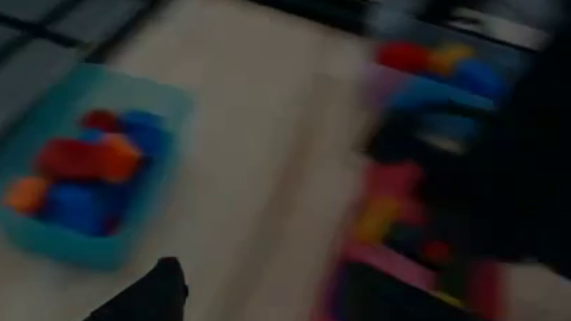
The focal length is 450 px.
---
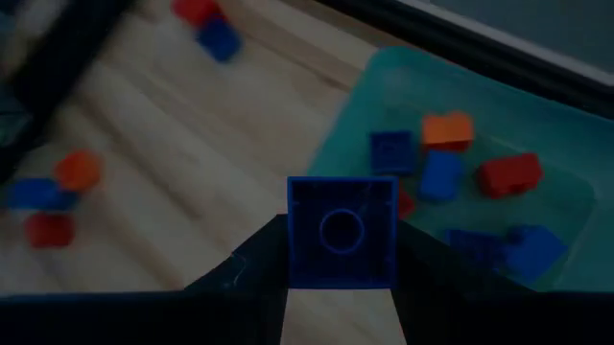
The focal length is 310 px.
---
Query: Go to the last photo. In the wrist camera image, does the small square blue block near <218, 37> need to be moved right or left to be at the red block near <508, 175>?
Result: right
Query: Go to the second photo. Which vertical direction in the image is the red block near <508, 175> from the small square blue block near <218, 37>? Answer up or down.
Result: down
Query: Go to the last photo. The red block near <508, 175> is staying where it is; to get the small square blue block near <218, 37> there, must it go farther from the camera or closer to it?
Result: closer
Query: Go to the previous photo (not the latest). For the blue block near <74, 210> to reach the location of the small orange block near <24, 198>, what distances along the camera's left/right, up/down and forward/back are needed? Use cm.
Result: 4.6 centimeters left / 0.9 centimeters up / 0.9 centimeters forward
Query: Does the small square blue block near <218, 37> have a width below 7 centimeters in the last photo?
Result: yes
